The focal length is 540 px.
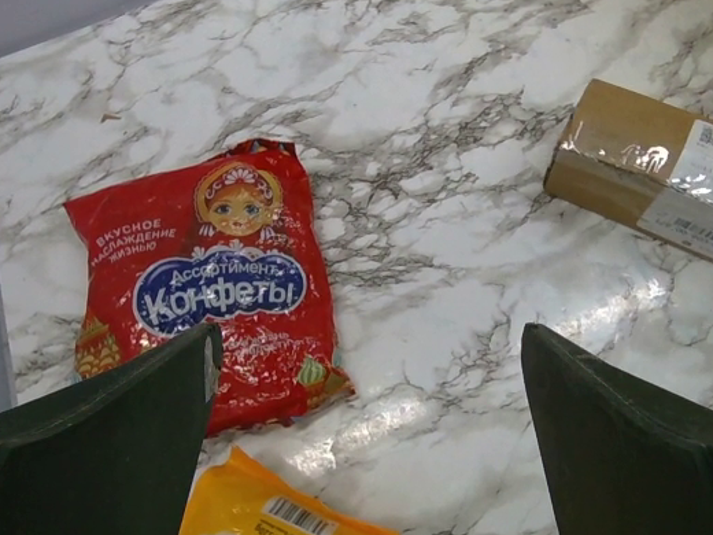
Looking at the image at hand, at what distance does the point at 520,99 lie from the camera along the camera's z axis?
500mm

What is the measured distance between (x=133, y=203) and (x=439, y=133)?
0.273 metres

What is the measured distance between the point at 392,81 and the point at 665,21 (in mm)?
280

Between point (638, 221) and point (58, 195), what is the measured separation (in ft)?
1.722

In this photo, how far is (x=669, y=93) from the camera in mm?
482

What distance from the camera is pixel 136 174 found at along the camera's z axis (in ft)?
1.718

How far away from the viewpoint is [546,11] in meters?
0.534

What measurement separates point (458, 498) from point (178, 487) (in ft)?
1.008

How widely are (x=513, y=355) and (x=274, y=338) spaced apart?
0.185 m

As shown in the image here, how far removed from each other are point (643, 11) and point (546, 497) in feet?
1.552

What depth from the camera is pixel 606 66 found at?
0.502m

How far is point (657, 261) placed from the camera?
0.426 meters

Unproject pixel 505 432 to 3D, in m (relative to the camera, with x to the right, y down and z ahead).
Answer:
(0.112, 0.124, 0.395)

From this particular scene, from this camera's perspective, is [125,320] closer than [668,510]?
No

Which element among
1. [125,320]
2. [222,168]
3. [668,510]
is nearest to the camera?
[668,510]

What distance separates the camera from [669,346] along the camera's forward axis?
400 millimetres

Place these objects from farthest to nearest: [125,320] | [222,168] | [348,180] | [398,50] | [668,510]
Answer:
1. [398,50]
2. [348,180]
3. [222,168]
4. [125,320]
5. [668,510]

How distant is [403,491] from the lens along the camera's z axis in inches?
15.36

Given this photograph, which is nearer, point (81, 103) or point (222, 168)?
point (222, 168)

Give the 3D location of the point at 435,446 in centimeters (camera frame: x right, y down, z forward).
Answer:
(5.9, 13.4, 39.8)

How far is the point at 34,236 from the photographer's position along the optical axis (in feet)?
1.683

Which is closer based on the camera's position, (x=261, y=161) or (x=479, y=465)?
(x=479, y=465)

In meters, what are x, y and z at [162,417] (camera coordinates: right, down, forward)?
(-0.041, 0.031, 0.115)
